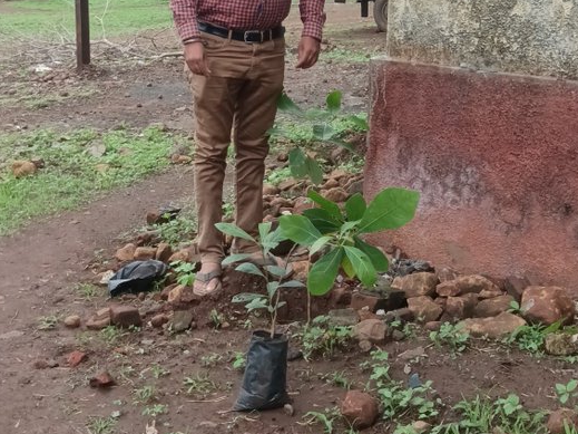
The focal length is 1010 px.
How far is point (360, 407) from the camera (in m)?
2.906
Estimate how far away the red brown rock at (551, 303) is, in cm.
343.4
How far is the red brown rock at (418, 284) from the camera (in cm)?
373.3
